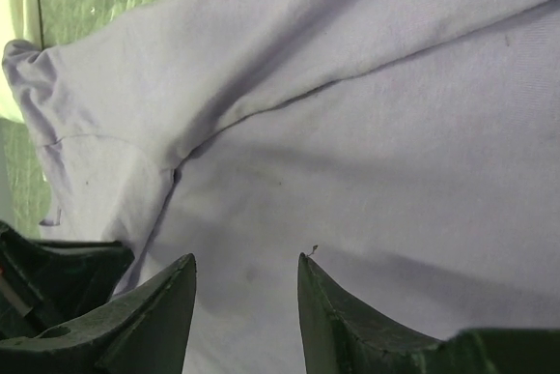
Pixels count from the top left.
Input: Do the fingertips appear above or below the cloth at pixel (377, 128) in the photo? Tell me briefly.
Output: The fingertips appear below the cloth at pixel (377, 128) in the photo.
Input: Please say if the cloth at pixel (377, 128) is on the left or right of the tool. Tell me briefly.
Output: Right!
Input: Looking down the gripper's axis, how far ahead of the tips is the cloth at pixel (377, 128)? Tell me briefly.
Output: 1.8 inches.
